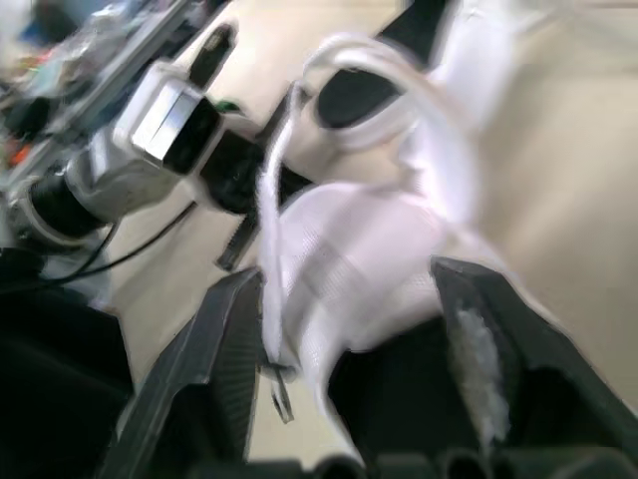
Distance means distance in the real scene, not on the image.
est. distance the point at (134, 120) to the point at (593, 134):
21.8 cm.
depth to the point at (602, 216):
16.8 cm.
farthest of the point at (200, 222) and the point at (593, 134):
The point at (200, 222).
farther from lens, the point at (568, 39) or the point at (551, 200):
The point at (568, 39).
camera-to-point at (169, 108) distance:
17.4 cm.
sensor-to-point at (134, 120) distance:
17.2 cm.
